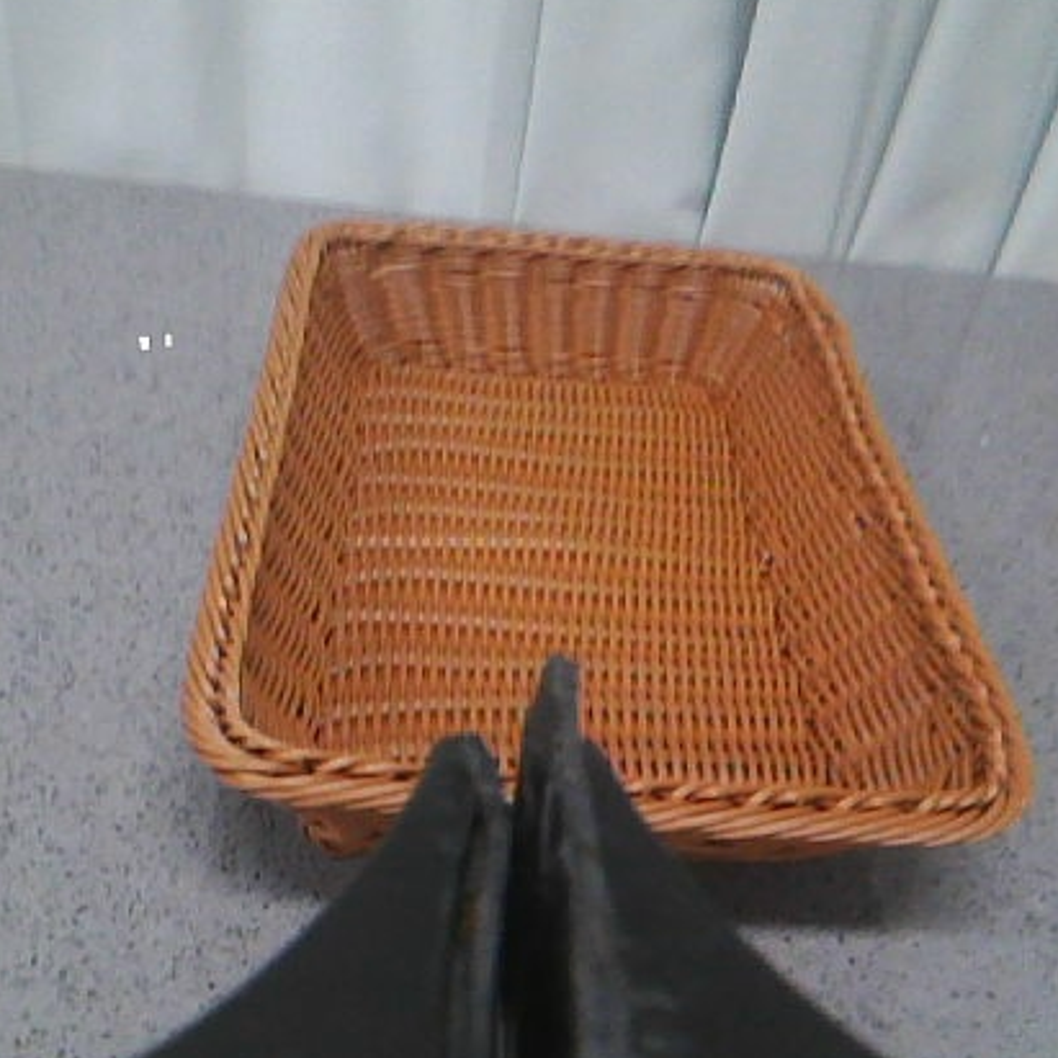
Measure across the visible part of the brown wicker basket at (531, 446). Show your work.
Physical size ≈ 24.3 cm
Edges: (220, 535), (938, 548)
Apparent size = sqrt((938 - 220)^2 + (548 - 535)^2) = 718 px
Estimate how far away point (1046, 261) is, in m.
0.797
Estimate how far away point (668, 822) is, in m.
0.333
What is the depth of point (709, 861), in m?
0.404
